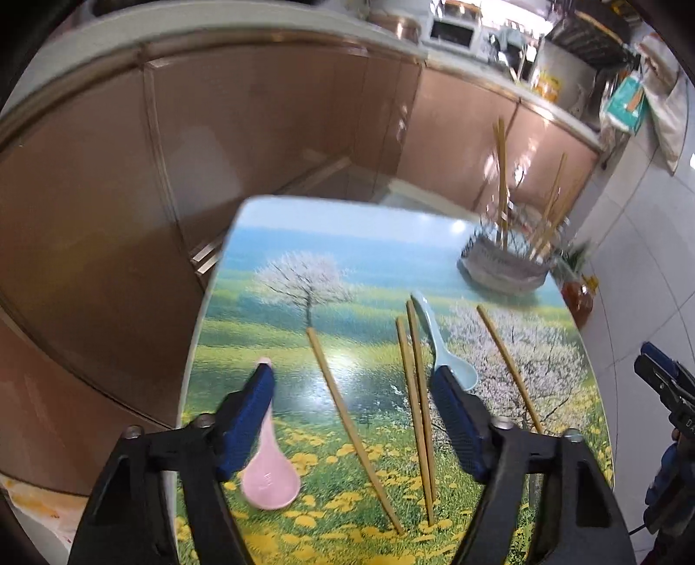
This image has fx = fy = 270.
Input: Which is farther from the spot the photo was taken from, the point at column 486, row 181 or the point at column 484, row 330? Reply in plain English.
Output: Between the point at column 486, row 181 and the point at column 484, row 330, the more distant from the lens is the point at column 486, row 181.
Input: Taking depth into account, what's the distance between the point at column 245, row 221 and the point at column 486, row 181? Reply in plain English.
Output: The point at column 245, row 221 and the point at column 486, row 181 are 116.1 cm apart.
Input: Is distance camera to the point at column 245, row 221 smaller than 90 cm? Yes or no?
Output: yes
Input: Does the point at column 249, row 499 sit beyond the 7.2 cm mark from the camera? Yes or no?
Output: yes
Input: Camera-to-point at column 371, row 300 range? Reply in plain English.
Output: The depth of the point at column 371, row 300 is 32.9 cm.
